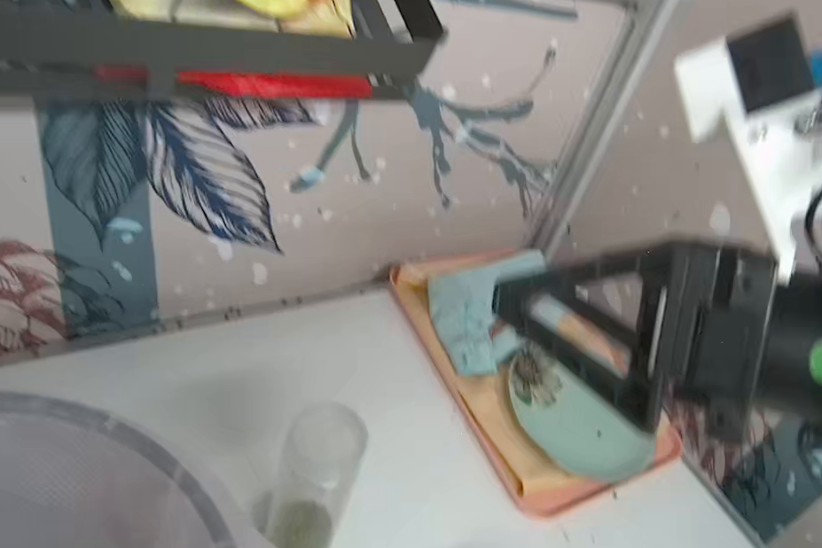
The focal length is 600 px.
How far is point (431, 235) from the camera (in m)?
0.859
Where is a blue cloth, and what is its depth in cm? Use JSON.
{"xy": [463, 293], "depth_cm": 79.5}
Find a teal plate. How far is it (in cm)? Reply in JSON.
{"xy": [569, 422], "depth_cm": 72.7}
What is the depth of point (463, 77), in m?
0.713
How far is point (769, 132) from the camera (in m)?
0.225
